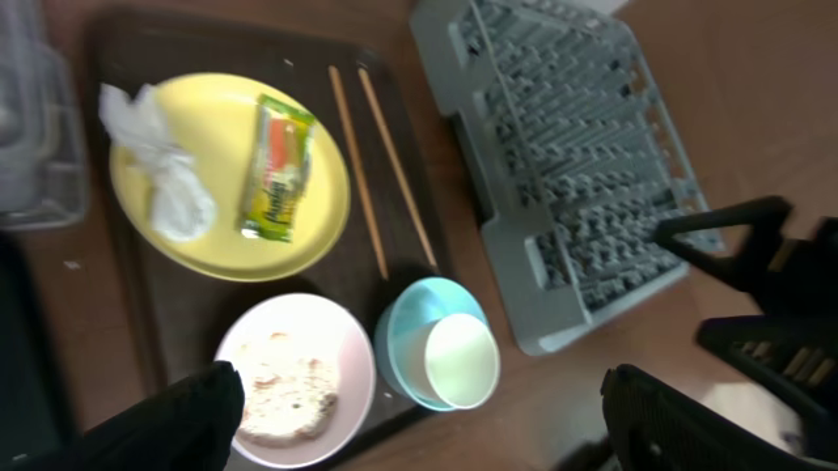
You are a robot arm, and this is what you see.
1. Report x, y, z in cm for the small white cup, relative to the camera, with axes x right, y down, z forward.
2.4, 9.8, 35.1
